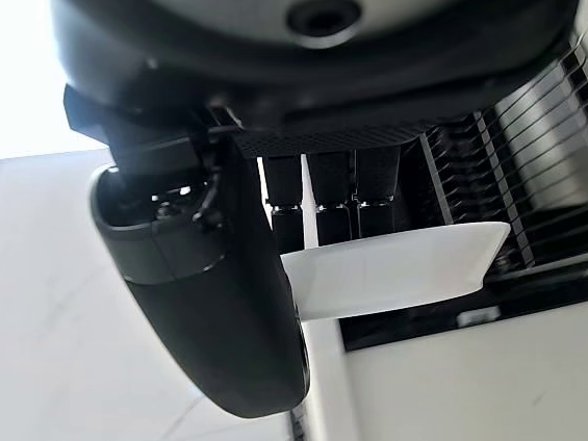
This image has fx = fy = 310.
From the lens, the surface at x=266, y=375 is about 9.0 centimetres away.
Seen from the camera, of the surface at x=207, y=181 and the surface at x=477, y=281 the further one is the surface at x=477, y=281.
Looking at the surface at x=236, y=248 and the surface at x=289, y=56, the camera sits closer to the surface at x=289, y=56.
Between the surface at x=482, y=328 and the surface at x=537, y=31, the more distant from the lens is the surface at x=482, y=328.
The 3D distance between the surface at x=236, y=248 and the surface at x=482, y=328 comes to 48.2 centimetres.
